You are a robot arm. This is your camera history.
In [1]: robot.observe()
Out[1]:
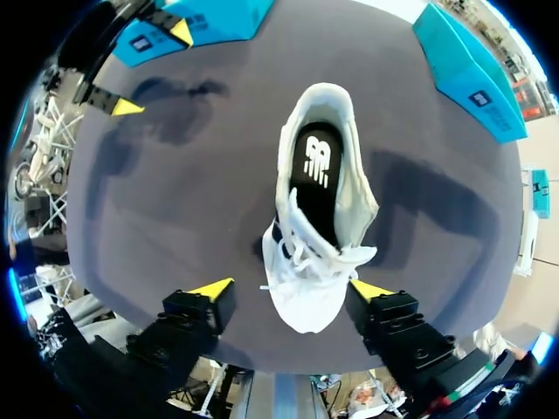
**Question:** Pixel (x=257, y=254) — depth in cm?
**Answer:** 25

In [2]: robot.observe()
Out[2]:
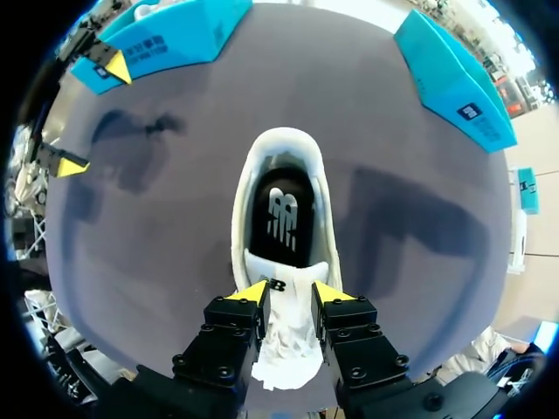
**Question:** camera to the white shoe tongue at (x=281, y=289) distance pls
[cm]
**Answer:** 11

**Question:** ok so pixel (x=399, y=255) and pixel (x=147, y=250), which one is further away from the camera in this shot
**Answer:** pixel (x=399, y=255)

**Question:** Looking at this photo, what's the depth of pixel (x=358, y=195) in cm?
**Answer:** 23

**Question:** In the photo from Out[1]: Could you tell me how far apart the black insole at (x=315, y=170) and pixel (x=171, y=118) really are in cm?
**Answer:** 26

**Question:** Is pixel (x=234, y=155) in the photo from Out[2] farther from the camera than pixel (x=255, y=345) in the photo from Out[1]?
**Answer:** nope

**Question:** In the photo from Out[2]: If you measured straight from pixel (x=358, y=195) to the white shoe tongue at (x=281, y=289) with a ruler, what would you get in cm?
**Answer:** 17

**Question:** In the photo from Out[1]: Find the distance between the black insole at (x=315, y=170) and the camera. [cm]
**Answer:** 21

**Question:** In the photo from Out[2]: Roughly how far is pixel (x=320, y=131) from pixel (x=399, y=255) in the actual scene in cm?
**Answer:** 21

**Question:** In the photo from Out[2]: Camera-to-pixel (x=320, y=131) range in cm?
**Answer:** 23

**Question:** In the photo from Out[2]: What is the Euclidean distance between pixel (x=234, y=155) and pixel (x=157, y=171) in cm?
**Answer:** 11

